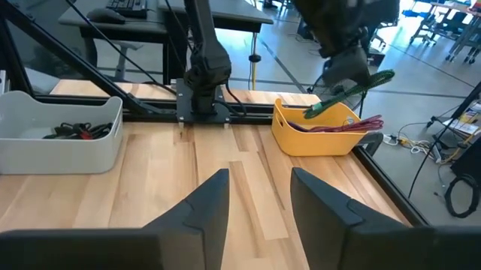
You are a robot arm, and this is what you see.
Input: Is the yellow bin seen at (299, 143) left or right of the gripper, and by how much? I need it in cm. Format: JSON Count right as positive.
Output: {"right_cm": 11.9}
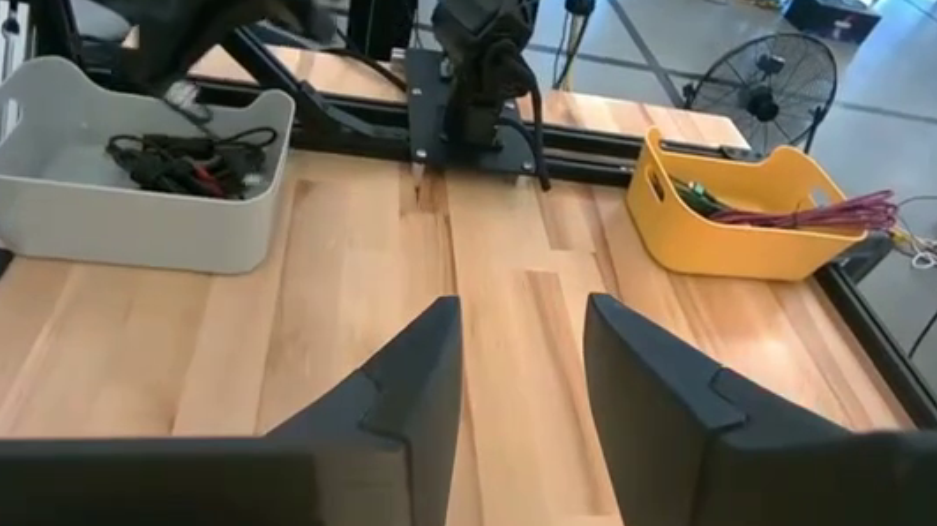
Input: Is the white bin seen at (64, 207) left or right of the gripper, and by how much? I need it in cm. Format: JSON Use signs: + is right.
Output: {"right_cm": -26.6}
